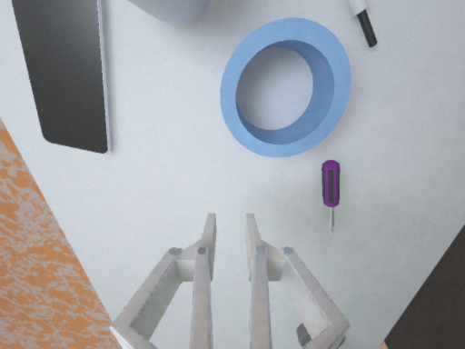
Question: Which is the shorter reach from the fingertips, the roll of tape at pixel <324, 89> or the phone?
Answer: the roll of tape

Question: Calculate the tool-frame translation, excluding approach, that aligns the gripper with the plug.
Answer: 10.9 centimetres to the right, then 12.8 centimetres up

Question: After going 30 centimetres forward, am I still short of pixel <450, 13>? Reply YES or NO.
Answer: NO

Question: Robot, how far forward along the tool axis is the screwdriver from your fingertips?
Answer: approximately 8.2 centimetres

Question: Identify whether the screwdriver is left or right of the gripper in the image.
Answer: right

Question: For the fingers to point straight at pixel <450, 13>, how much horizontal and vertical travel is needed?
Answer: 18.4 centimetres to the right, then 13.4 centimetres up

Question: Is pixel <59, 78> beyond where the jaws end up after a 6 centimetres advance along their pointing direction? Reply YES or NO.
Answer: YES

